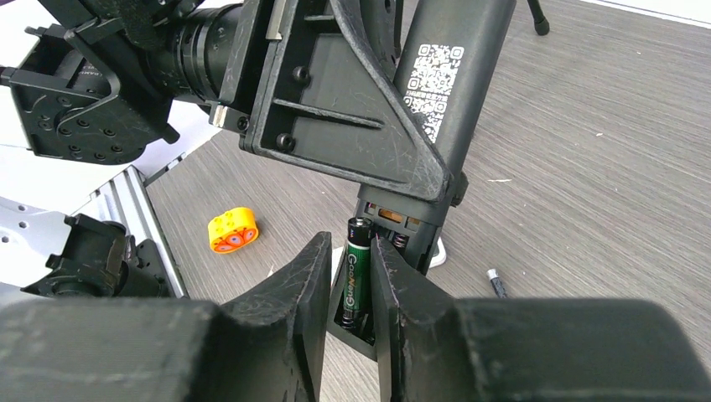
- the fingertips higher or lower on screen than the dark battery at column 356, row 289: higher
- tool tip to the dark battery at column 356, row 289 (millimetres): 19
